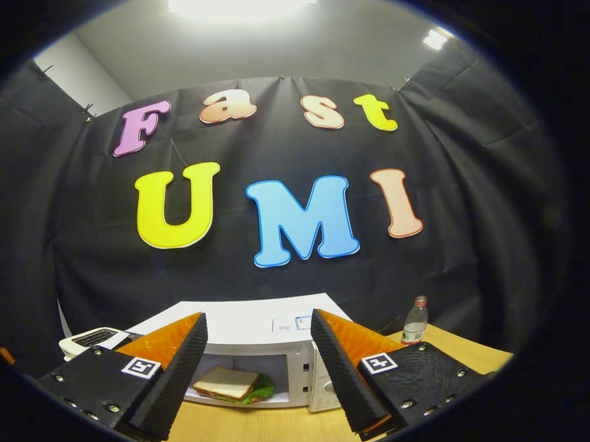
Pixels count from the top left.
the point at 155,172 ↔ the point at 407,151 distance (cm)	102
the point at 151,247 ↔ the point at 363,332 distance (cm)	66
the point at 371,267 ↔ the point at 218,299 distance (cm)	51
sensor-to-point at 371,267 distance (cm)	65
